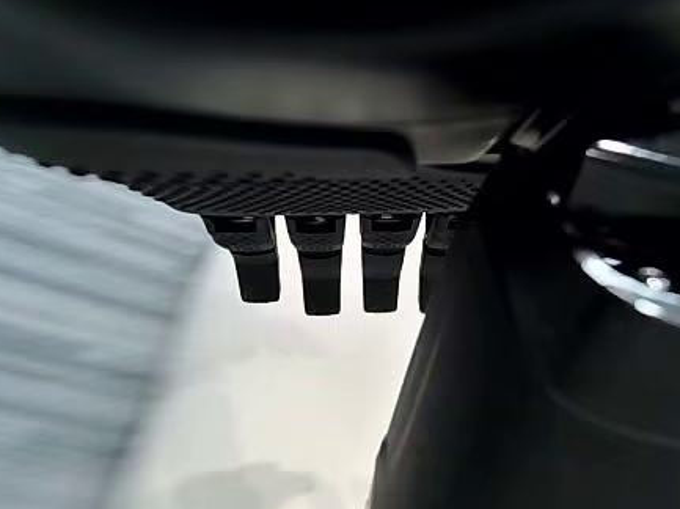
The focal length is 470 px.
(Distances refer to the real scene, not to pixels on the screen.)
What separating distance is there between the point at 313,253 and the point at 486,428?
0.294ft

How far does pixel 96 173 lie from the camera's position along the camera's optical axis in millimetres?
69

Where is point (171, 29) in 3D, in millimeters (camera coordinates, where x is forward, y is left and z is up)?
(51, 17, 23)

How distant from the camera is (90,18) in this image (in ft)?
0.164

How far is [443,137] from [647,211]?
0.027 meters

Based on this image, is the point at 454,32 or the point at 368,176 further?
the point at 368,176

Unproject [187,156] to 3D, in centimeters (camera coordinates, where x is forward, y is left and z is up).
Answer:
(6.6, 2.1, 1.3)

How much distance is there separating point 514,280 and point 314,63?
36 mm

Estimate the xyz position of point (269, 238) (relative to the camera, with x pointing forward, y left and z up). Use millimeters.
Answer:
(141, 21, 5)

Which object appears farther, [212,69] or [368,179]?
[368,179]

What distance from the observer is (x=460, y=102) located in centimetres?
5.6

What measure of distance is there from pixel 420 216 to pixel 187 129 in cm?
6.7

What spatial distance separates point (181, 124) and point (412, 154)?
30 mm

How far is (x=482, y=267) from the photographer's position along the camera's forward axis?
65mm

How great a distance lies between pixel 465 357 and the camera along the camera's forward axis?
68 mm

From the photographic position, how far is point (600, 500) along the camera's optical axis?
0.061 metres

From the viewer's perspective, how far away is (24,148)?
0.064m

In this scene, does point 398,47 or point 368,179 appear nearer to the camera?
point 398,47

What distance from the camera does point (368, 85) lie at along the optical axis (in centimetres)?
5.5

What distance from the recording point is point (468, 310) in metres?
0.067
